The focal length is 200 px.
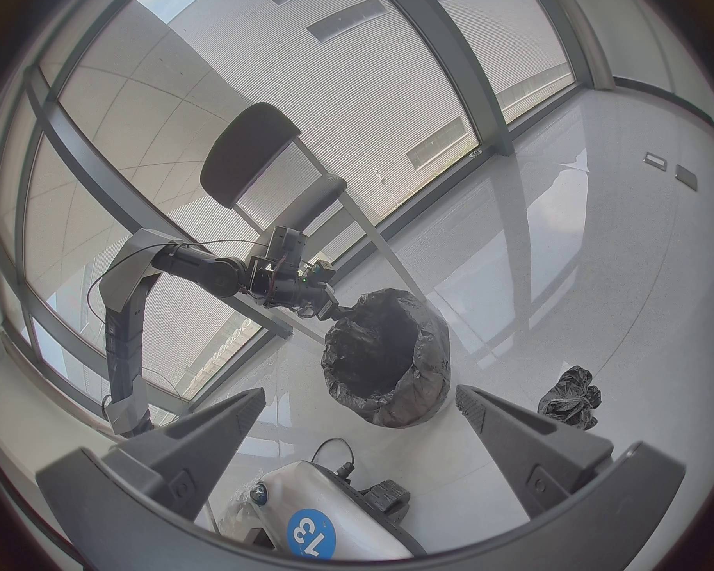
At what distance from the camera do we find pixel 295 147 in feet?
2.11

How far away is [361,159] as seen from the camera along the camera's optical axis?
2.665ft

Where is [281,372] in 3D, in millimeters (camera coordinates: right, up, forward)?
(-358, -409, 876)

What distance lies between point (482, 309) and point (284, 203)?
2.570 ft

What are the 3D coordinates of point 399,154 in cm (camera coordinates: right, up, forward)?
(20.0, 61.1, 83.6)

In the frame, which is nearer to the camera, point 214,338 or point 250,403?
point 250,403

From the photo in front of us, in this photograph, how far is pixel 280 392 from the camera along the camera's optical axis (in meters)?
0.80

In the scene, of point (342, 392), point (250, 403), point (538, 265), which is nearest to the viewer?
point (250, 403)

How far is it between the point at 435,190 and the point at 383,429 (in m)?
0.99

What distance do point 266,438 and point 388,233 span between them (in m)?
1.07

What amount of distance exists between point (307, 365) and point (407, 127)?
1150mm

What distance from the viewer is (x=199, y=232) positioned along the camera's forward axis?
780 mm

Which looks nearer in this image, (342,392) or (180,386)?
(342,392)

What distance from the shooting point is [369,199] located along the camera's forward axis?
917 millimetres

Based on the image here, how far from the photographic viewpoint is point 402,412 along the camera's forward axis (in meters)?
0.25

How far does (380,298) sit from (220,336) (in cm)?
114.1

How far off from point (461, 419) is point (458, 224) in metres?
0.68

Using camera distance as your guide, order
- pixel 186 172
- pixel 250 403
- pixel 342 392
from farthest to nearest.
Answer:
pixel 186 172, pixel 342 392, pixel 250 403

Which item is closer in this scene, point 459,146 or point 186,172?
point 186,172

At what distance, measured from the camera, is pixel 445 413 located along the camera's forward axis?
40.0 centimetres

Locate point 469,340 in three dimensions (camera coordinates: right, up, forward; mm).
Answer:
(293, -141, 471)

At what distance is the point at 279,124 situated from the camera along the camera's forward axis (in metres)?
0.54

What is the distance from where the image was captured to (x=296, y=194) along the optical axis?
74.0 cm
